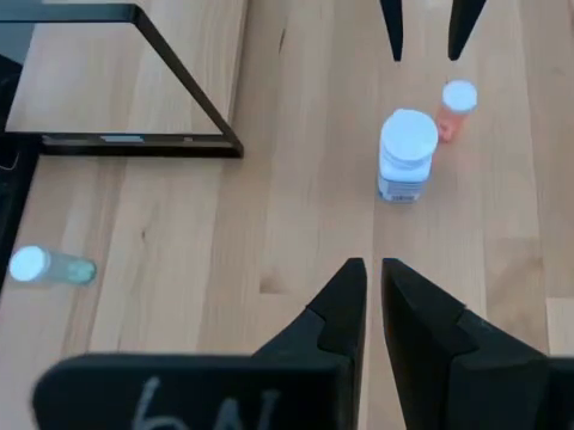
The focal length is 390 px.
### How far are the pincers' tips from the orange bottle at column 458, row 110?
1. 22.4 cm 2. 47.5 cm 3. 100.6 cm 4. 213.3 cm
1

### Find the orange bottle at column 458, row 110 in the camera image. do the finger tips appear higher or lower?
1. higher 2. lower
2

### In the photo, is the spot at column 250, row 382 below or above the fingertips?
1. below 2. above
1

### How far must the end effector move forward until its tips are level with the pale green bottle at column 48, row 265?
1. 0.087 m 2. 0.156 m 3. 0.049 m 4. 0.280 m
2

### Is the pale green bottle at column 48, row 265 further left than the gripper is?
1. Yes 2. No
1

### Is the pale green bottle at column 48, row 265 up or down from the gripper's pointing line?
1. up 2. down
2

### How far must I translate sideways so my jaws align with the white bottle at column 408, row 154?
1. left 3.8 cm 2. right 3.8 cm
2

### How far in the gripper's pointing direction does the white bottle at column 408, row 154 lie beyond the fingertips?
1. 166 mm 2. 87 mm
1

